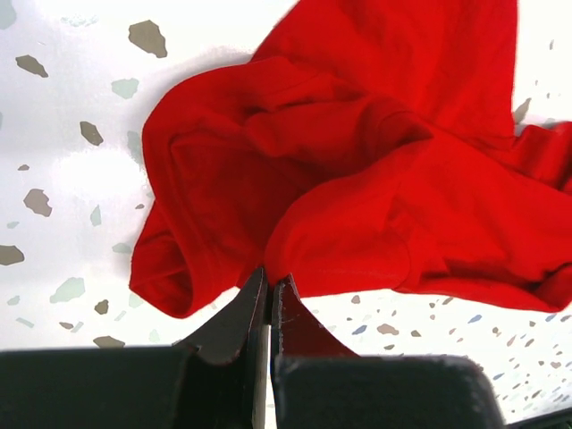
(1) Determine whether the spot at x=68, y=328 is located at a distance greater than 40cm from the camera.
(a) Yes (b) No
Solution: (b)
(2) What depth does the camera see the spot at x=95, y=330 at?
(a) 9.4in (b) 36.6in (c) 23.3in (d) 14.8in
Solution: (a)
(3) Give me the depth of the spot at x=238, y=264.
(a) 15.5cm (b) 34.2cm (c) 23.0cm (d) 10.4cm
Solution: (c)
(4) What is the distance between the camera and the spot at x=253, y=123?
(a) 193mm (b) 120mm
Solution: (a)
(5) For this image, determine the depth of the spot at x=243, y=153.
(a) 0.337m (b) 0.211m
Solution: (b)
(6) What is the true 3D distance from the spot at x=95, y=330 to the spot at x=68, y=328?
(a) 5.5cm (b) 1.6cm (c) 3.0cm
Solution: (b)
